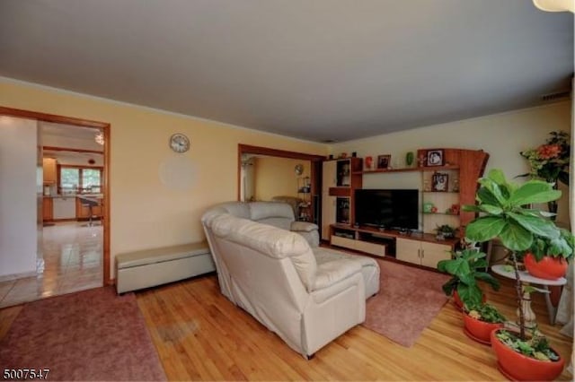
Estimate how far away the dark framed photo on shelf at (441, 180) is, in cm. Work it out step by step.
Edges: (440, 172), (440, 191)
Physical size ≈ 31.8 cm
Size in pixels = 191 - 172 = 19 px
Focal length ≈ 240 px
Distance = focal length · physical size / size in pixels = 240 · 31.8 / 19 = 401.7 cm
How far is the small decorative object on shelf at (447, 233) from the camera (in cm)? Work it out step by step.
Edges: (435, 230), (457, 230)
Physical size ≈ 35.2 cm
Size in pixels = 457 - 435 = 22 px
Distance = focal length · physical size / size in pixels = 240 · 35.2 / 22 = 384.0 cm
